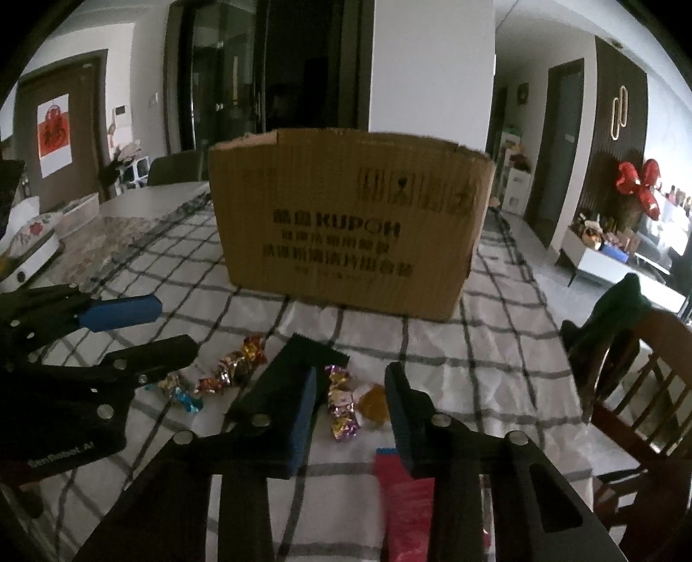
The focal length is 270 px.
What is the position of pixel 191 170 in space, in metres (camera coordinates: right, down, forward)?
(-0.552, -0.440, 0.729)

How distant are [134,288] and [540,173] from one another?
11.570 ft

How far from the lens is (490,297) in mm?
270

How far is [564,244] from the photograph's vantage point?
169.2 cm

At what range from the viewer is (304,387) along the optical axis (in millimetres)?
93

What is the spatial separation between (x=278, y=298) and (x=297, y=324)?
0.140 ft

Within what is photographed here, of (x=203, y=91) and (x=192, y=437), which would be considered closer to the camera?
(x=192, y=437)

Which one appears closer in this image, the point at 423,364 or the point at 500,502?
the point at 500,502

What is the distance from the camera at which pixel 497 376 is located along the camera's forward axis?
18.6 centimetres

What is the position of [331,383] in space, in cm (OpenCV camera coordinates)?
(-1.3, 5.8, 17.6)

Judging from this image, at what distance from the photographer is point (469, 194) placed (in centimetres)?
15.7

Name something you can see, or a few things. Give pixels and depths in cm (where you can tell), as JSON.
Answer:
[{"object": "wooden chair", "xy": [639, 389]}, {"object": "floral mat", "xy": [103, 238]}, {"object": "red packet", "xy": [406, 506], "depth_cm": 10.6}, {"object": "amber sweet", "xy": [373, 402], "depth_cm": 16.3}]

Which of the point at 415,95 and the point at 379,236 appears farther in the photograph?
the point at 415,95

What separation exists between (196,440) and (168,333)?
196 mm

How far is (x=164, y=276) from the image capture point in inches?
11.18

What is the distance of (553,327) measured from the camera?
0.227m

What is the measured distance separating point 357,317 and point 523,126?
408.8 centimetres

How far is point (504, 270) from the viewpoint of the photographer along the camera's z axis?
317 millimetres
